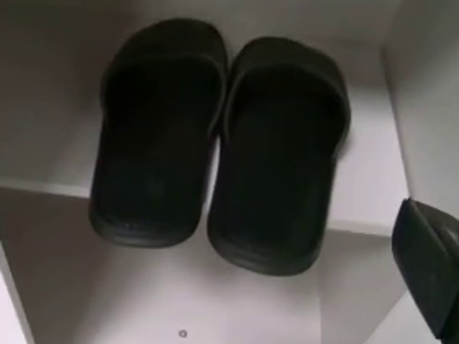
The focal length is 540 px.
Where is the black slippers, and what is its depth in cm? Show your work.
Position in the image: (272, 146)
Opposite edges: (104, 121), (333, 168)
Span in pixels = √((333 - 104)² + (168 - 121)²) = 234 px
Physical span ≈ 14.8 cm
Distance from the camera = focal length × physical span / span in pixels = 540 × 14.8 / 234 = 34.2 cm
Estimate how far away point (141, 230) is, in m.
0.319
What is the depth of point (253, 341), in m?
0.485
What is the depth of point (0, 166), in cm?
35.9
